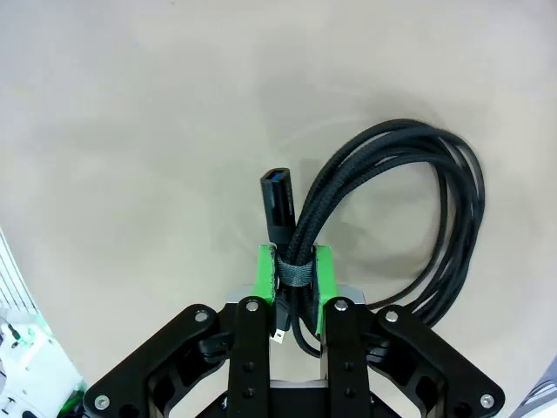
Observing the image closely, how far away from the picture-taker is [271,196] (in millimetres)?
138

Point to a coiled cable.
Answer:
(395, 218)

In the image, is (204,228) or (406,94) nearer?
(406,94)

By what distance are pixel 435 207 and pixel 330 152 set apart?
7.5 centimetres

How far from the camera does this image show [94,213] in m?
0.183

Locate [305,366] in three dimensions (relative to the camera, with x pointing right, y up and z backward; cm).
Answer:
(2.0, -12.3, -23.9)

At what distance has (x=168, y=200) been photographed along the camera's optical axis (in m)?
0.178

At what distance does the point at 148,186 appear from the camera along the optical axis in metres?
0.174

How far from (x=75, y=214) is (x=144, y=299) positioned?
80 millimetres

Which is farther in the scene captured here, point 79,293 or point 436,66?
point 79,293

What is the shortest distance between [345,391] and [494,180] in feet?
0.546

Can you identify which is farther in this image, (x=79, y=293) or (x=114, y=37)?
(x=79, y=293)

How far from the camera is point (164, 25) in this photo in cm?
13.5

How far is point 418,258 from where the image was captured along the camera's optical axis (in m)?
0.191

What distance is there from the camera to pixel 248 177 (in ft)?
0.561

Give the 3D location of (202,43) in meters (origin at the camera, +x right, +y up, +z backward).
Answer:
(-0.040, 0.088, -0.140)

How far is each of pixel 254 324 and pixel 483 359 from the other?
277 millimetres

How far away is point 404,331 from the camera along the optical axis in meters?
0.093
